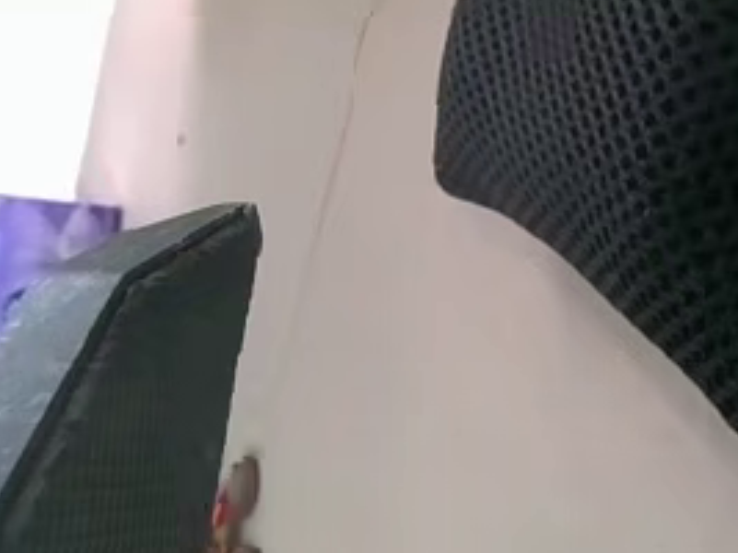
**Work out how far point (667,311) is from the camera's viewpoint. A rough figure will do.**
roughly 0.13m

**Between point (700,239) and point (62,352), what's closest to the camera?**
point (62,352)

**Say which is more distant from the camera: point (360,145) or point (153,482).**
point (360,145)

